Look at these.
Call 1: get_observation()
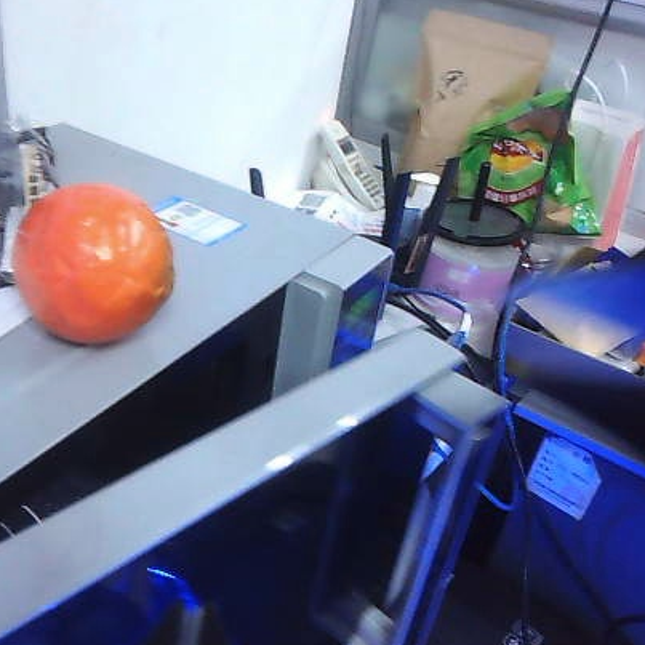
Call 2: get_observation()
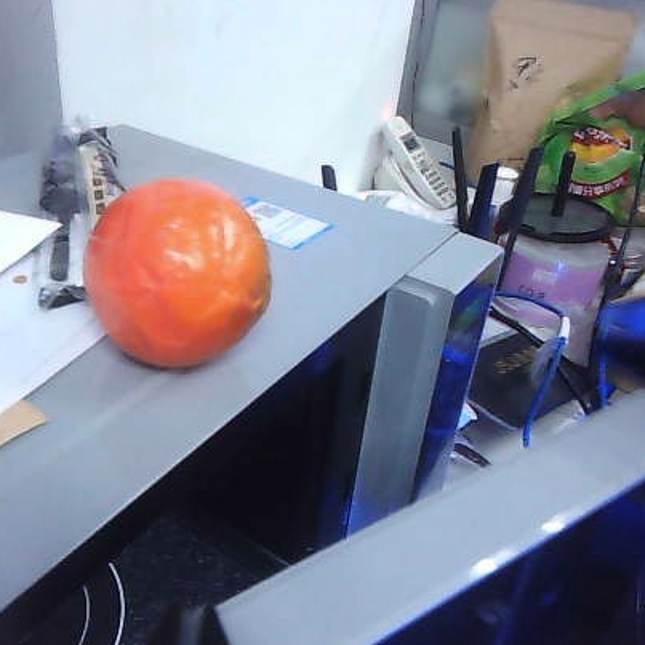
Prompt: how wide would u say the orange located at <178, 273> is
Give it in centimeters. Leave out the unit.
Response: 7.3

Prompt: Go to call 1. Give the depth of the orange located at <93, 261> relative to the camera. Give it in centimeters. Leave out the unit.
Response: 32.2

